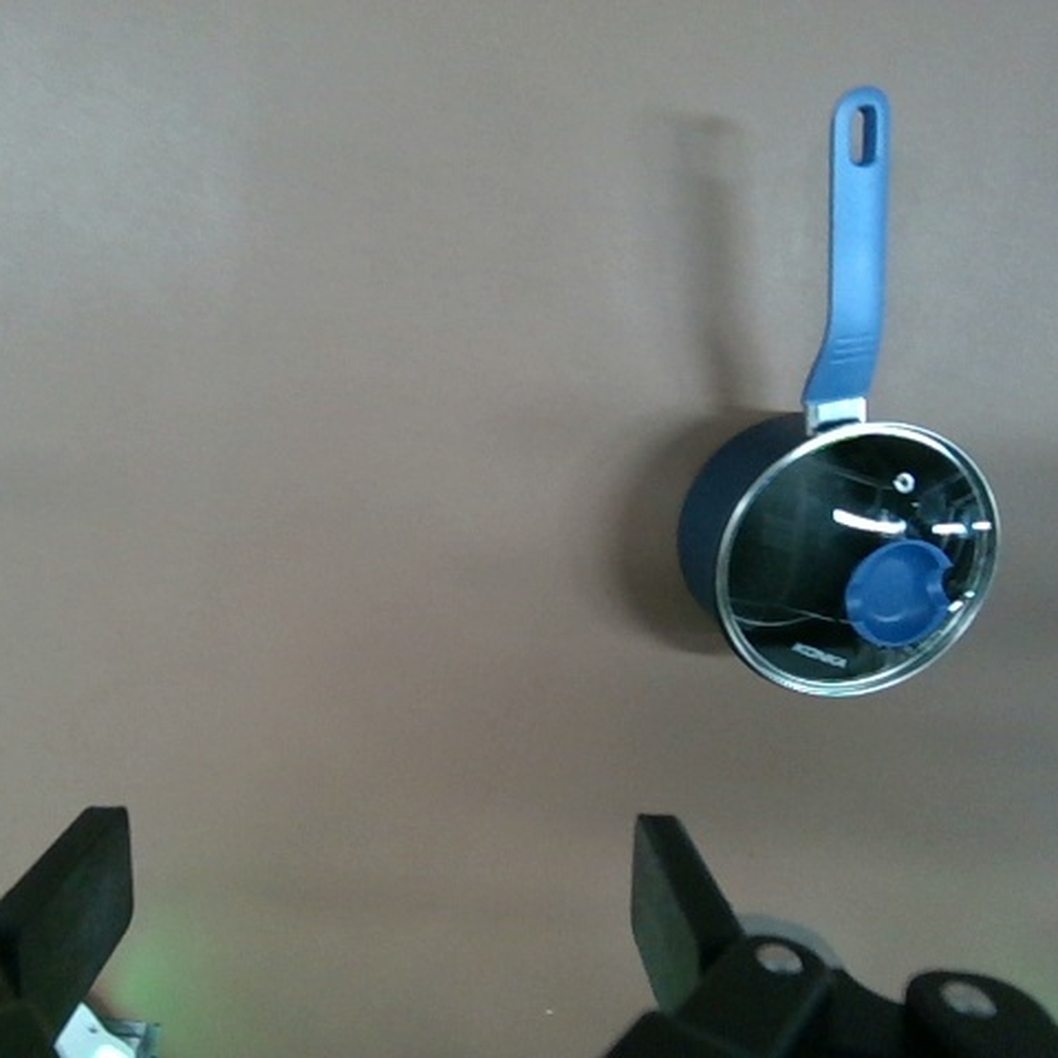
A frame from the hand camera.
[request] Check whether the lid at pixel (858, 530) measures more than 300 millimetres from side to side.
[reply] no
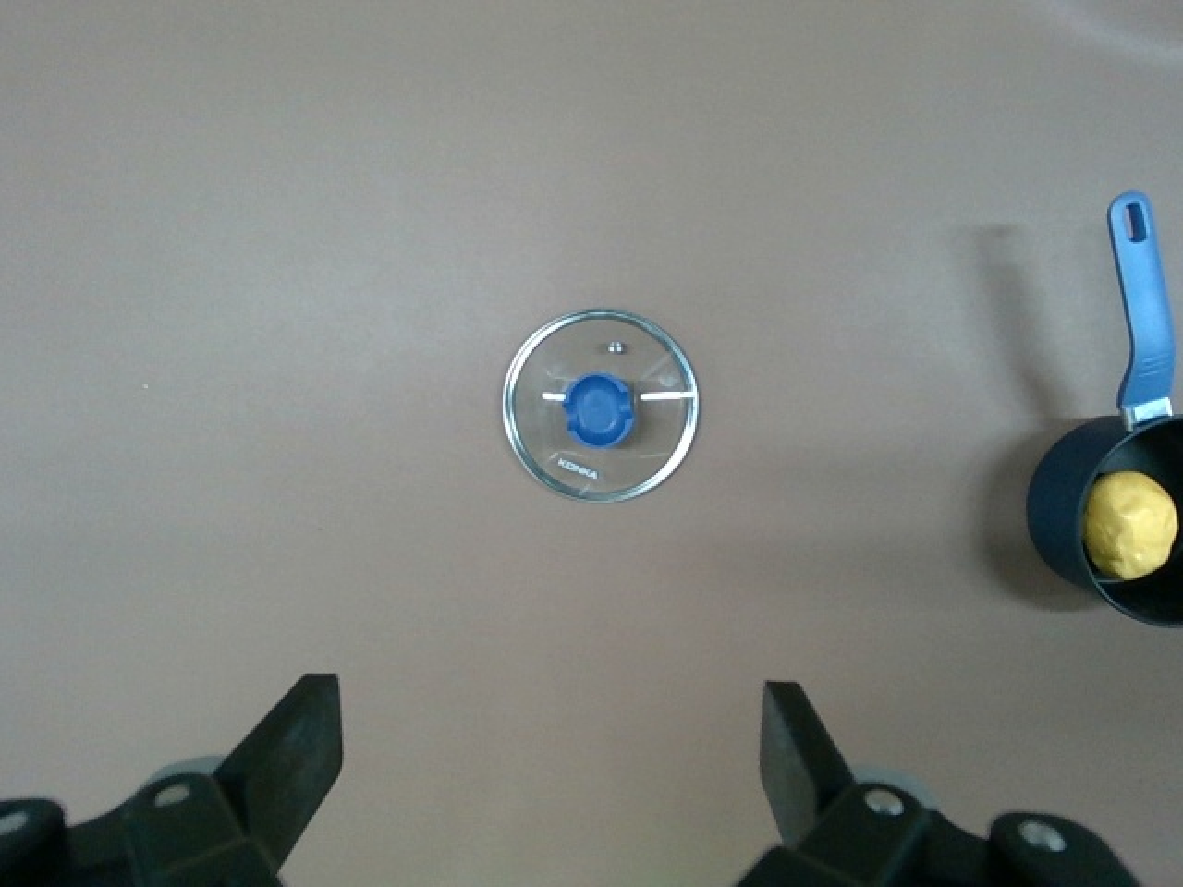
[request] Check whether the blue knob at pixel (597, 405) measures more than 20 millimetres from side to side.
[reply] yes
